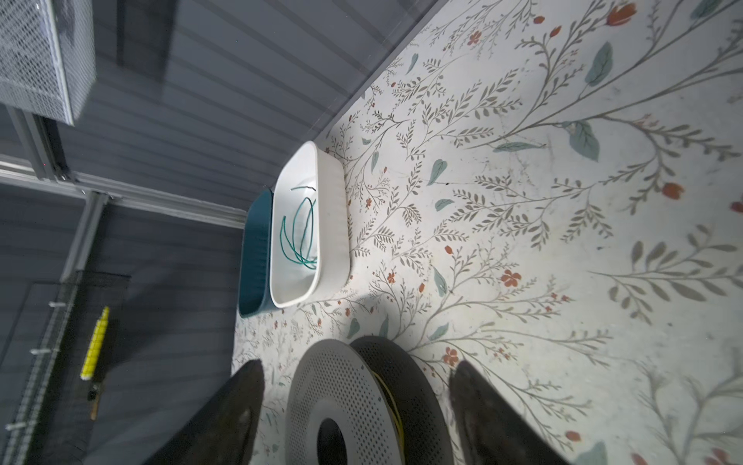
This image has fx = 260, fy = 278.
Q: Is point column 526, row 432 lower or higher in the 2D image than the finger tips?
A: Lower
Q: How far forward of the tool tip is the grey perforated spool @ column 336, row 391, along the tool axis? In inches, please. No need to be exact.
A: ~4 inches
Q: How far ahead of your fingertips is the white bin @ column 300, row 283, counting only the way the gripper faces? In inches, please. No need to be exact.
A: ~13 inches
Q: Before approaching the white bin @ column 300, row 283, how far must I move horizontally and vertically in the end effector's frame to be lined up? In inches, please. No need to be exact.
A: 4 inches left, then 8 inches down
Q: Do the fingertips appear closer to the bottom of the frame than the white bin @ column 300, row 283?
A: Yep
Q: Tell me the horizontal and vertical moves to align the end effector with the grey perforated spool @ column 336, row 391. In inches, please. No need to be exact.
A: 1 inch to the left, then 7 inches down
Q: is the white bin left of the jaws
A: Yep
